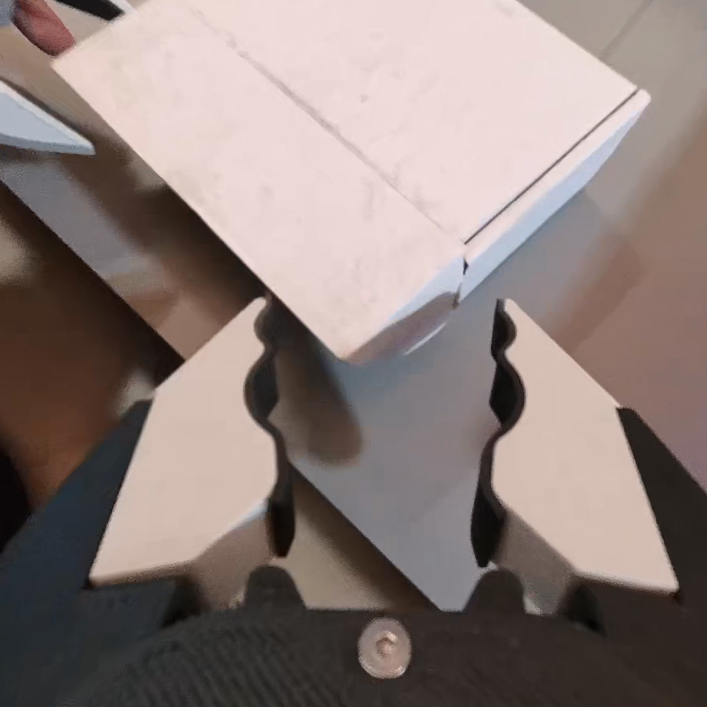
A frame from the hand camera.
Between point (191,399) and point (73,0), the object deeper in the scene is point (73,0).
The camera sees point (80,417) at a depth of 260 mm.
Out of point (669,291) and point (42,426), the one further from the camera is point (42,426).
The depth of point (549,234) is 201 mm.
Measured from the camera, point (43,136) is 156 mm away.
